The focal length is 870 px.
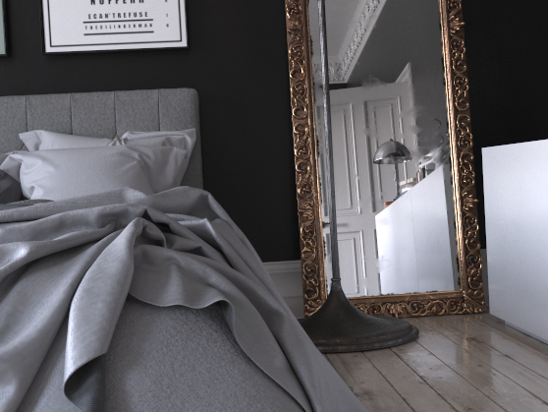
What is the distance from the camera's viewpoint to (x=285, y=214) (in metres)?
4.85

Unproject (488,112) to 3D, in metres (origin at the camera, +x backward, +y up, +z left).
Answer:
(-4.92, 0.53, -1.22)

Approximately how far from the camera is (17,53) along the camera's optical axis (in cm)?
473

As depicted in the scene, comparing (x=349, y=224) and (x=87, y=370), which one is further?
(x=349, y=224)

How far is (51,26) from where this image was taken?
4.69 m

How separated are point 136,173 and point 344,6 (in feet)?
5.09

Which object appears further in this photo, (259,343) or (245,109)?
(245,109)

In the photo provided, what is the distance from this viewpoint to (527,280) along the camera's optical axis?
3834 millimetres

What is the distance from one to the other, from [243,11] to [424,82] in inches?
42.4

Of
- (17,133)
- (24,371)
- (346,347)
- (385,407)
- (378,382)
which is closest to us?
(24,371)

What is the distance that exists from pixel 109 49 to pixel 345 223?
5.19 ft

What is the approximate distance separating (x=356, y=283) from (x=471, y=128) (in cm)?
111

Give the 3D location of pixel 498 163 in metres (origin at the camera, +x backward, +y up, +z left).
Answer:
(-4.14, 0.20, -1.07)

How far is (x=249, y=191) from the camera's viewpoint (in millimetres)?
4837

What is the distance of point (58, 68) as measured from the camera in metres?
4.75

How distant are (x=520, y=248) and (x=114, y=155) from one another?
1.93 meters

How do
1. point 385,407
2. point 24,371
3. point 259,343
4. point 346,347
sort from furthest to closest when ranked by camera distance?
point 346,347 > point 385,407 > point 259,343 > point 24,371

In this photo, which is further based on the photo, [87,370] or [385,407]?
[385,407]

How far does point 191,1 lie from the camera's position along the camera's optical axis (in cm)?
479

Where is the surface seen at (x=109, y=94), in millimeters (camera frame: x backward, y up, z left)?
(-4624, 589, 872)

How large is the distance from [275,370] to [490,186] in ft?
8.18

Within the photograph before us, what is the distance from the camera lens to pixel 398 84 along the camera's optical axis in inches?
188

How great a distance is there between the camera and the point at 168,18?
15.5ft
